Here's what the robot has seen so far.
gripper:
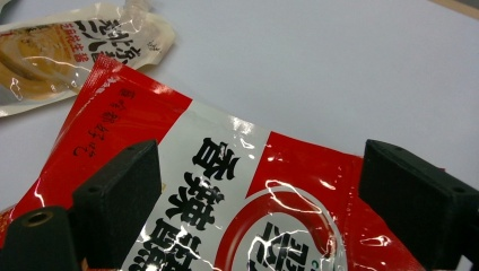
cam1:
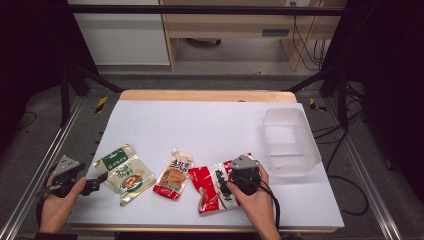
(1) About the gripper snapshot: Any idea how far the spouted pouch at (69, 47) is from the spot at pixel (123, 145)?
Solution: Approximately 10.2 centimeters.
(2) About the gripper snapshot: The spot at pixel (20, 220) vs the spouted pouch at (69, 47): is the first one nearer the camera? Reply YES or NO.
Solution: YES.
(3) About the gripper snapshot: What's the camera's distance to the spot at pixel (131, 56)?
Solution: 18.7 centimeters.
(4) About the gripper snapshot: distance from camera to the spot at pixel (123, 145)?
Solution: Roughly 12.8 centimeters from the viewpoint.
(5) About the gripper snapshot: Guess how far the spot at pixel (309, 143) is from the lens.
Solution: That's 16.7 centimeters.
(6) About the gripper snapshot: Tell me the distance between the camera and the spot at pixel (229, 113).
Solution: About 17.5 centimeters.
